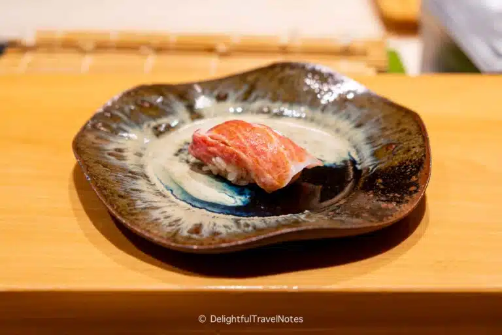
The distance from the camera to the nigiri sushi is 38.5 cm.
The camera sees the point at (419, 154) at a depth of 38.1 cm.
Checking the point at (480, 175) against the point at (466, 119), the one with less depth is the point at (480, 175).
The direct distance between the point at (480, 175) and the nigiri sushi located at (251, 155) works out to 12.4 cm.
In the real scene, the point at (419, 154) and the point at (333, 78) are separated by 9.8 cm, point to point.
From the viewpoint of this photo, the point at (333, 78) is 46.0 cm away.
